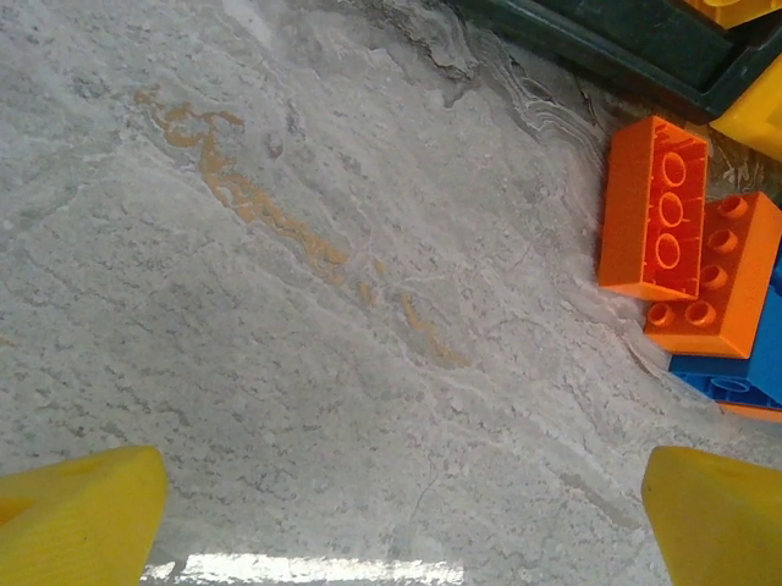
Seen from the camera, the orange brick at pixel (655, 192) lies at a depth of 182 mm.
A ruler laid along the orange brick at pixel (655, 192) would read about 66 mm.
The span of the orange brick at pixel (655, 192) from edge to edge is 36 mm.
